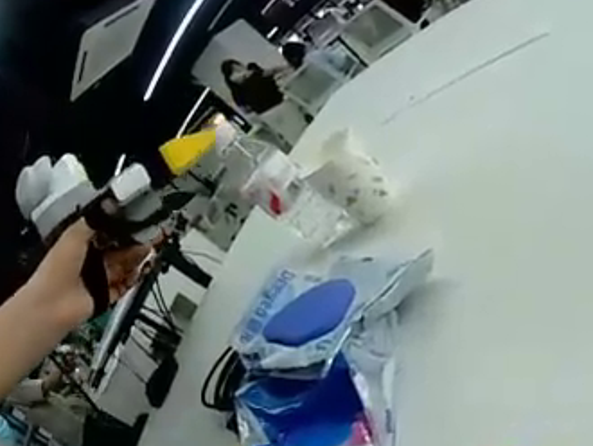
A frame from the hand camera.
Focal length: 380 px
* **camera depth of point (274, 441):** 0.243 m
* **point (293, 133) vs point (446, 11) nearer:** Point (446, 11)
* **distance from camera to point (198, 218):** 5.109 m
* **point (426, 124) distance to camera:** 0.434 m
